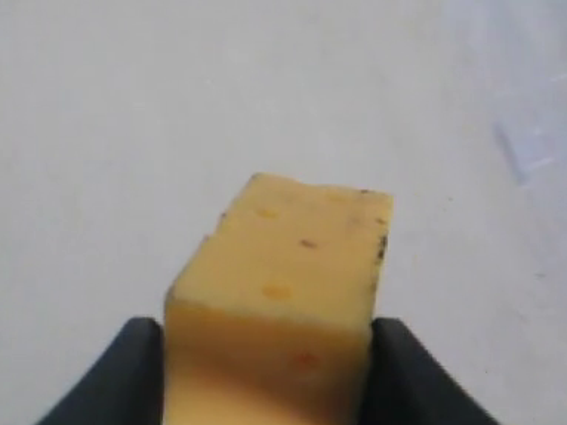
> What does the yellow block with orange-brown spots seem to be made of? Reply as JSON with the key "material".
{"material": "foam or sponge"}
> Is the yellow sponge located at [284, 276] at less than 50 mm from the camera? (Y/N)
N
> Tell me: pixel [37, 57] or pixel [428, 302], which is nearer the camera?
pixel [428, 302]
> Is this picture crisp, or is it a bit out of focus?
The picture is soft and blurry, with few sharp details.
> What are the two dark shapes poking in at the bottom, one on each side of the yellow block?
They look like the fingers of the gripper holding the block.
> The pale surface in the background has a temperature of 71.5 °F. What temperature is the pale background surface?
71.5 °F
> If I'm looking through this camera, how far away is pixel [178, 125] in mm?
449
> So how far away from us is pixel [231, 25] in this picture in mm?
485
